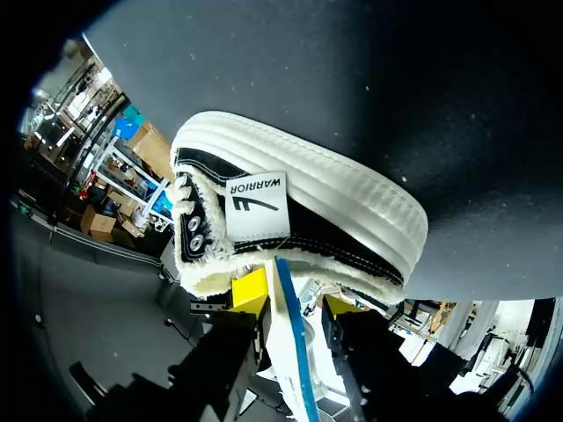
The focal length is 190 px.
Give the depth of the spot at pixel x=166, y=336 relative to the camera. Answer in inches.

about 88.8 inches

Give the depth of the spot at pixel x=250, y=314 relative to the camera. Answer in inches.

about 3.0 inches

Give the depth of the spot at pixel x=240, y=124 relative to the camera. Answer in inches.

about 4.3 inches

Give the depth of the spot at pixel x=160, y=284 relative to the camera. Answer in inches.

about 117.2 inches

